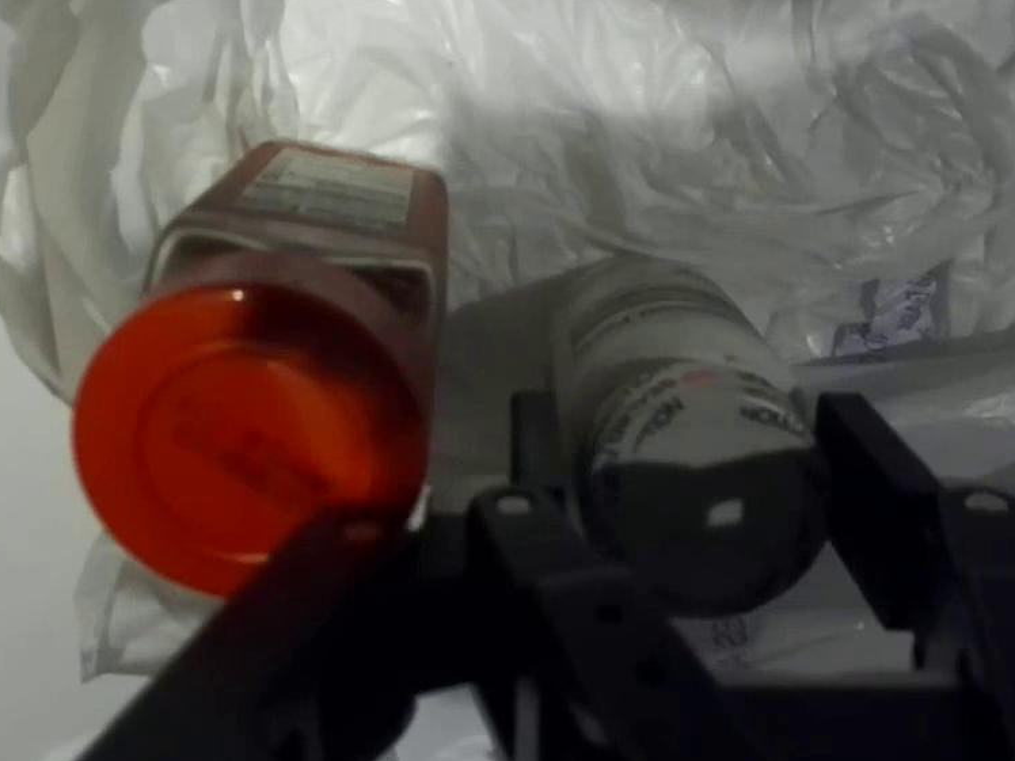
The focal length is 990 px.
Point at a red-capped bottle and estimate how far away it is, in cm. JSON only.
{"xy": [255, 391], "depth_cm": 11.9}
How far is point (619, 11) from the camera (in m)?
0.208
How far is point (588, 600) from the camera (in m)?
0.098
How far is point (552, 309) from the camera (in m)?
0.224
